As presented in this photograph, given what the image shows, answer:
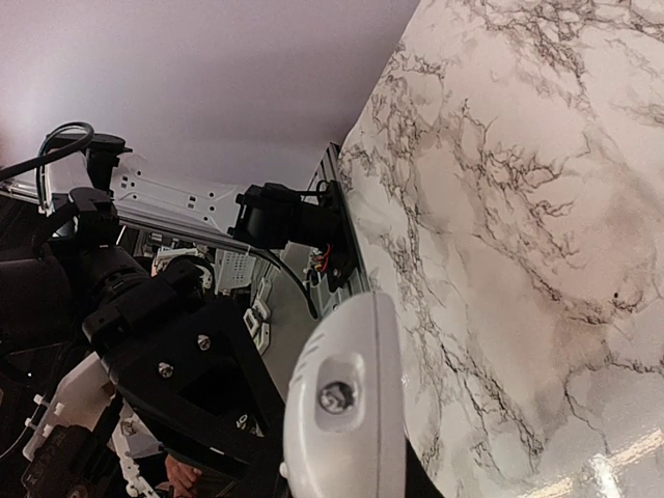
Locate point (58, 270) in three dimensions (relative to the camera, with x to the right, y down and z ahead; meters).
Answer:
(-0.162, 0.015, 0.177)

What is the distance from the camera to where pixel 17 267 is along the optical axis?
156 mm

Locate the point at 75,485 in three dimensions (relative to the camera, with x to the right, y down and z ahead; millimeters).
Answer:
(-112, 107, 108)

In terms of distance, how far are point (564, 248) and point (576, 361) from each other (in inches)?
2.74

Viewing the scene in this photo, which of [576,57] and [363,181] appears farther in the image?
[363,181]

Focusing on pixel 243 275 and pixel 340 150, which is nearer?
pixel 340 150

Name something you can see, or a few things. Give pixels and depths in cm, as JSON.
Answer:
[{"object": "remote", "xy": [342, 406], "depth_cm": 5.1}]

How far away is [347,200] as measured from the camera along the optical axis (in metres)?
0.535

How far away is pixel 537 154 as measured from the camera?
220 mm

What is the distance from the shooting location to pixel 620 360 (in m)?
0.135

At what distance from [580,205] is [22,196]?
0.961m

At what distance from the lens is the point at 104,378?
14.9 cm

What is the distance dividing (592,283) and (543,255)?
0.043 metres

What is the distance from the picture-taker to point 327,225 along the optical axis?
506 millimetres

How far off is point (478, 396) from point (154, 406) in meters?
0.209

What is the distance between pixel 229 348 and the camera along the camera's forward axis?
0.150 m

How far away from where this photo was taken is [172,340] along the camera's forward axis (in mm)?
141

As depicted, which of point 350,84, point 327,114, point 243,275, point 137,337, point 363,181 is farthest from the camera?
point 243,275
